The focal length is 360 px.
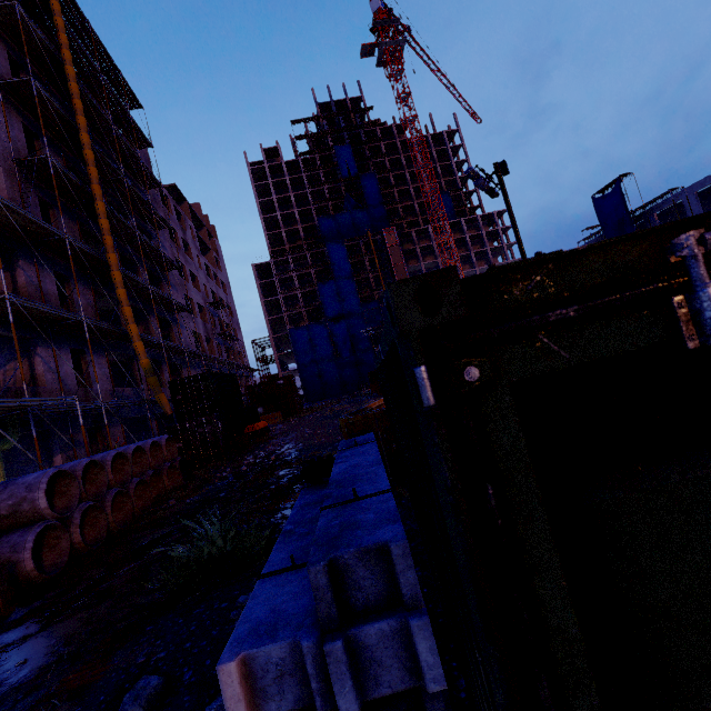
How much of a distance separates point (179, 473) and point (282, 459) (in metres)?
4.78

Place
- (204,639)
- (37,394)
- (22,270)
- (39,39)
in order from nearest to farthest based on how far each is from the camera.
(204,639)
(37,394)
(22,270)
(39,39)

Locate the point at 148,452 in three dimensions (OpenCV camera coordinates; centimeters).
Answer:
(-757, 355, 1298)

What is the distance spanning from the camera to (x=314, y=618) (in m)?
2.13

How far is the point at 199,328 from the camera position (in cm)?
3928

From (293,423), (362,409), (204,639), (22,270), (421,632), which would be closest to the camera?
(421,632)

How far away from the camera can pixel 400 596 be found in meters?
2.01

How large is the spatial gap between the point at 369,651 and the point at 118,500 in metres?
11.8

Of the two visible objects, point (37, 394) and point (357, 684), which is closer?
point (357, 684)

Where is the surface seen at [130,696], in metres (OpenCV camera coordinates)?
(-2.10, 3.18, 3.32)

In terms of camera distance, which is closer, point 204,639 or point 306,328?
point 204,639

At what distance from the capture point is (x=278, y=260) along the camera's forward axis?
74438mm

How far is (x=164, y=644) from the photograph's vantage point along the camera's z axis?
4.00 metres

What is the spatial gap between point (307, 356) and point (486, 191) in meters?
57.3

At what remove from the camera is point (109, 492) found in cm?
1009

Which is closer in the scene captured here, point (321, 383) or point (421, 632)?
point (421, 632)

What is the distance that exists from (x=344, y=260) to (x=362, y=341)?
1779 centimetres

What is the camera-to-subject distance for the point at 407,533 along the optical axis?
5.39m

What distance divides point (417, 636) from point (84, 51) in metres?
35.9

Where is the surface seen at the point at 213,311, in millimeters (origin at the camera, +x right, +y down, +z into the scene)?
(-18976, -5879, 47625)

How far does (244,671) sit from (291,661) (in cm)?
26

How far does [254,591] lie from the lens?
8.59 feet

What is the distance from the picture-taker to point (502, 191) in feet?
60.1
